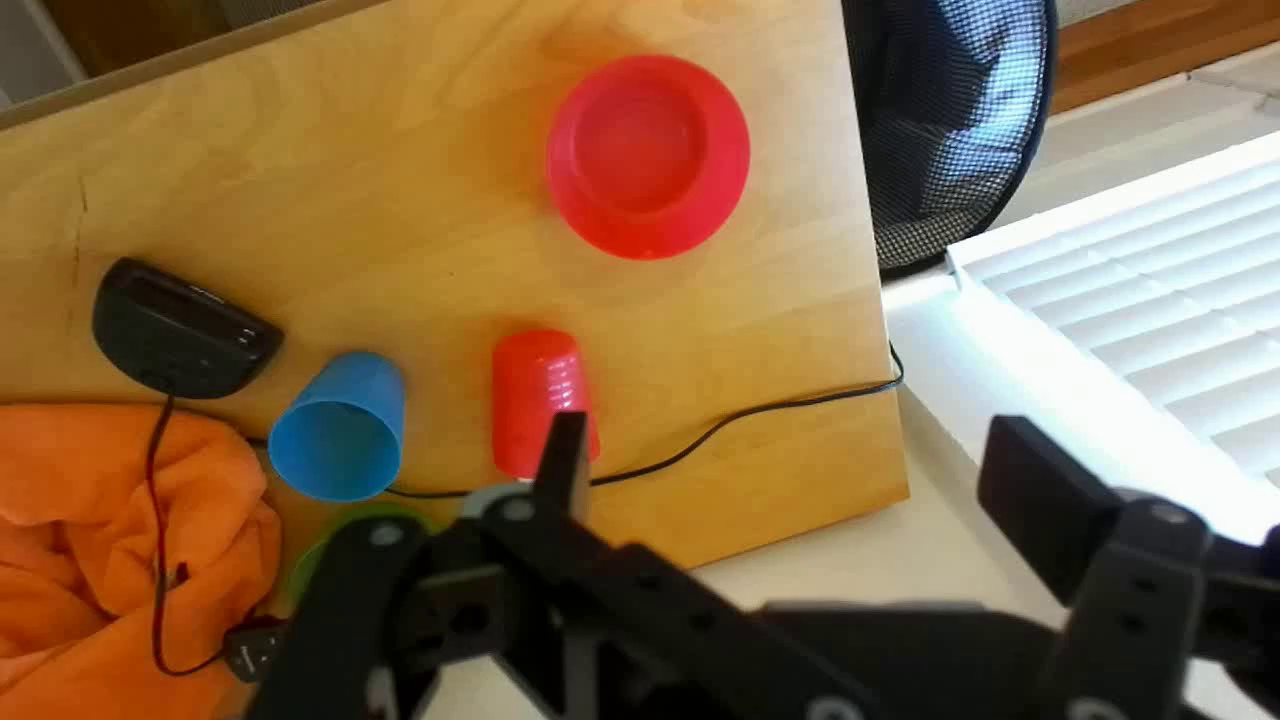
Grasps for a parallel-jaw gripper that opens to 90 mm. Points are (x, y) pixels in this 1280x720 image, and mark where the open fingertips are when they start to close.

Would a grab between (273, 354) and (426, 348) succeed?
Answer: No

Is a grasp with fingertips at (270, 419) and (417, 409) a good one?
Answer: Yes

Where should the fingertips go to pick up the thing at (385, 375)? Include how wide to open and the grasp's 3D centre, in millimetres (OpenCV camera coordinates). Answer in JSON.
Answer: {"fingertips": [[273, 404], [415, 449]], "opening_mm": 90, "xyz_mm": [-190, 41, 469]}

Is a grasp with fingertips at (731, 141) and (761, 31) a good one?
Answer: No

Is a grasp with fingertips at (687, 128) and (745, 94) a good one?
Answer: Yes

